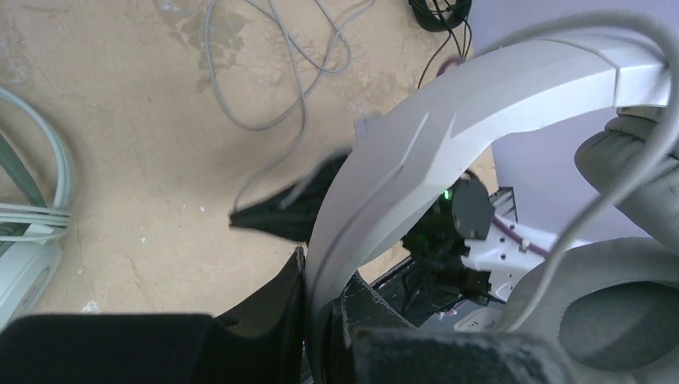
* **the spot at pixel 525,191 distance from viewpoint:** 80 centimeters.
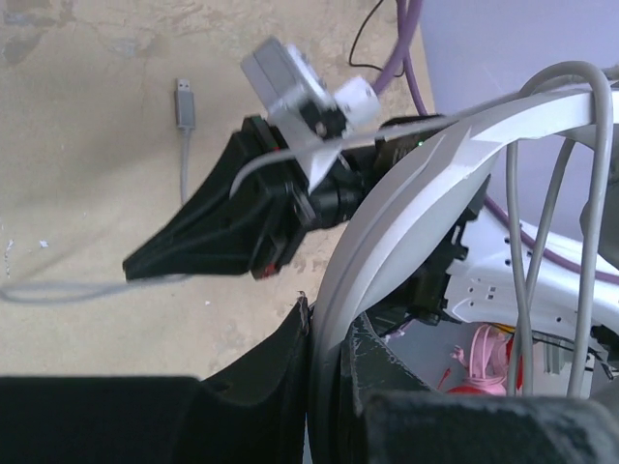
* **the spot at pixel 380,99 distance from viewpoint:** 63 centimeters.
